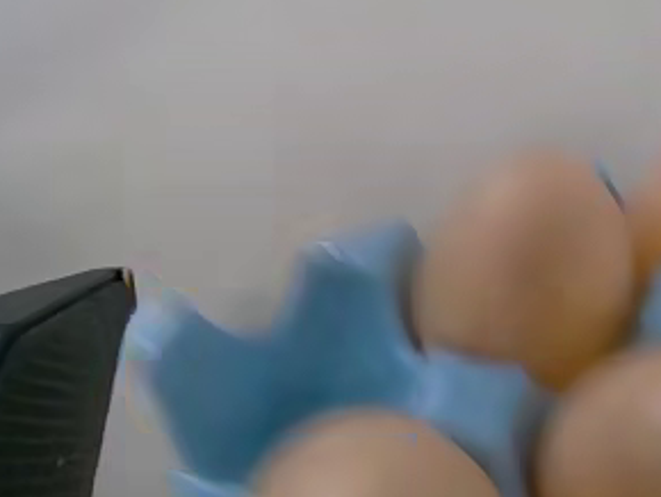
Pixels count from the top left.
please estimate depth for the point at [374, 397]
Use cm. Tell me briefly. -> Roughly 17.1 cm from the viewpoint.
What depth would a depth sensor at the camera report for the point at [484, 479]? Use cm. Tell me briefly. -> Maybe 14.0 cm.
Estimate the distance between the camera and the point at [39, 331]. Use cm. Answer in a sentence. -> Its depth is about 7.9 cm.
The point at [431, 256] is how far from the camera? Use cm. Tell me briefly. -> Looks like 19.1 cm.
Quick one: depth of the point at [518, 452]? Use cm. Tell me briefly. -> 15.4 cm or so.
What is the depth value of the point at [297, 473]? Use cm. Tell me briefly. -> Approximately 13.8 cm.
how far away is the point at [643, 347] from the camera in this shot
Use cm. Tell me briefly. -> Depth: 15.9 cm.
